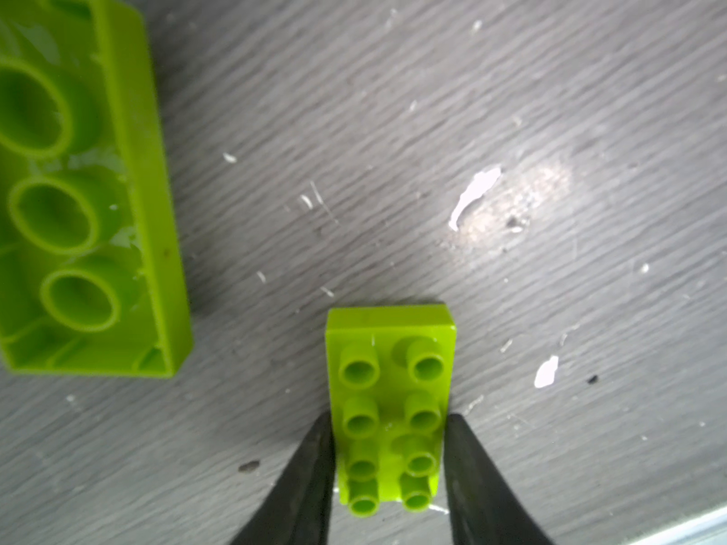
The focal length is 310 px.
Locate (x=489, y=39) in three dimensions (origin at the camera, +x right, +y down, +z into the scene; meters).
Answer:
(0.024, -0.042, 0.055)

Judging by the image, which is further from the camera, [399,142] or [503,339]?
[503,339]

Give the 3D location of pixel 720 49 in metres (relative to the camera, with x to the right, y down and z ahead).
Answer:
(0.074, -0.043, 0.055)

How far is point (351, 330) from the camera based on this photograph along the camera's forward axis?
7.3 cm

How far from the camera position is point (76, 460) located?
0.332 feet

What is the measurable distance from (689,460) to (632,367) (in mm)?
63

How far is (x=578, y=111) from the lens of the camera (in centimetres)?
6.0

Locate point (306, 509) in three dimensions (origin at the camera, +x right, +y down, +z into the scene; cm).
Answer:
(-1.2, 4.6, 6.6)

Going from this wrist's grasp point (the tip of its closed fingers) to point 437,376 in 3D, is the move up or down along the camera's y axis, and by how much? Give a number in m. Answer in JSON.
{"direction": "up", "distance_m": 0.024}

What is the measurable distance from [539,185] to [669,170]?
0.032 meters

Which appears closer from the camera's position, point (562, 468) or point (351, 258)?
point (351, 258)

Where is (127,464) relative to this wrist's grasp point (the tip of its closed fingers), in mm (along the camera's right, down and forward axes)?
(-79, 8, 7)

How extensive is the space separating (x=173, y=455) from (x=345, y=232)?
8.8 centimetres

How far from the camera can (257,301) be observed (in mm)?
79

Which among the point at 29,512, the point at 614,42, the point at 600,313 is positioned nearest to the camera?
the point at 614,42

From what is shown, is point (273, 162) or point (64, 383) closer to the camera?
point (273, 162)

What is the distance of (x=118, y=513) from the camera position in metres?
0.113

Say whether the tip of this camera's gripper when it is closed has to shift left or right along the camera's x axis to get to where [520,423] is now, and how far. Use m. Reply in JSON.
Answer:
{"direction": "right", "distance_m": 0.046}

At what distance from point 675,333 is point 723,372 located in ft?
0.097

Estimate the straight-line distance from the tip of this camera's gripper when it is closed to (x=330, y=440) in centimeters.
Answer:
1.9

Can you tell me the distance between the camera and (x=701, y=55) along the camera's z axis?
56 mm

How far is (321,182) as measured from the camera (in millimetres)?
67

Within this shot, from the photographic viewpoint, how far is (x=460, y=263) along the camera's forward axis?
7.5 cm

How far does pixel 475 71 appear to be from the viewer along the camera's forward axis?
58mm

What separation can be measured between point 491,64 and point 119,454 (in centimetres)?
14.0

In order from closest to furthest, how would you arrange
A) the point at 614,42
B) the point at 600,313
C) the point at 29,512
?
1. the point at 614,42
2. the point at 600,313
3. the point at 29,512

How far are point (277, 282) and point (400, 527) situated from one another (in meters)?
0.110
